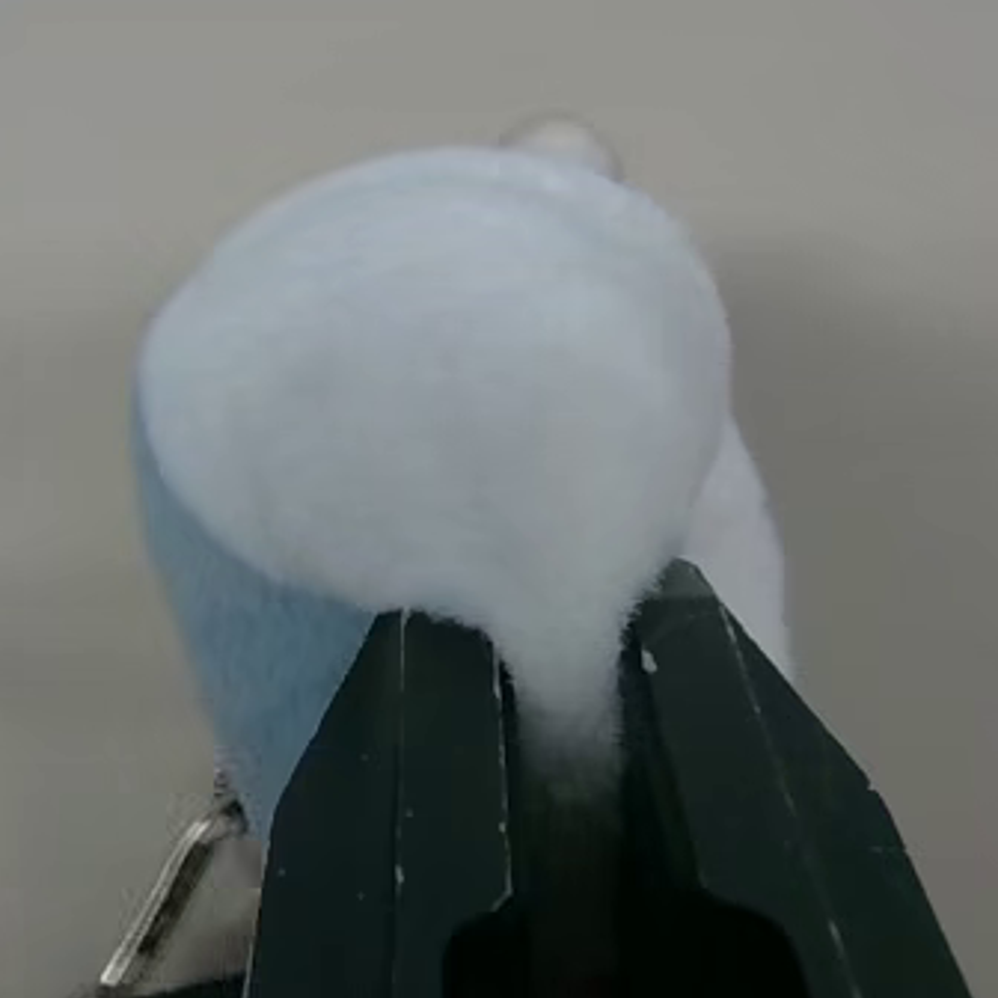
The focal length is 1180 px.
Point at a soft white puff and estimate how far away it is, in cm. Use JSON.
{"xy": [435, 387], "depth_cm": 8.0}
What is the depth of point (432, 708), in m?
0.069
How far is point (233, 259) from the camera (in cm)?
9.4
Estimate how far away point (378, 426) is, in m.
0.081
